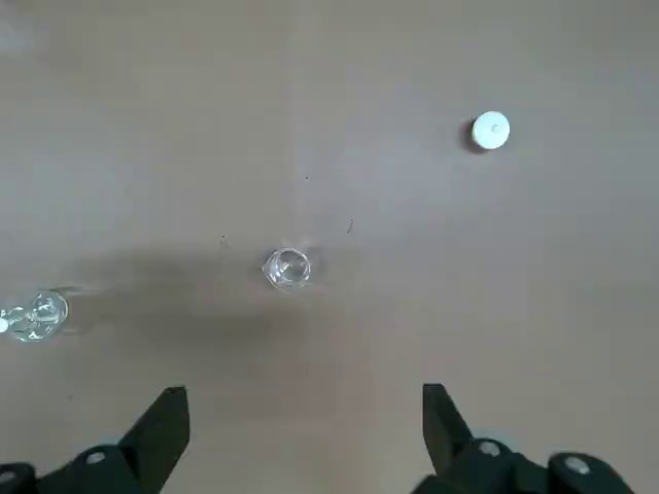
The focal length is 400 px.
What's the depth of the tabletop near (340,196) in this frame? 60.4 centimetres.
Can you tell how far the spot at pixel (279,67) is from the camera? 58.5 centimetres.
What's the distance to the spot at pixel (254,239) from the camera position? 61.1 centimetres.
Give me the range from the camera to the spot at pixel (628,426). 63.8 centimetres.
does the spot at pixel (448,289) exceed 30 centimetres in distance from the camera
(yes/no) Yes.
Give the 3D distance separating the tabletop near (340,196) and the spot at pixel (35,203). 46.7 centimetres.
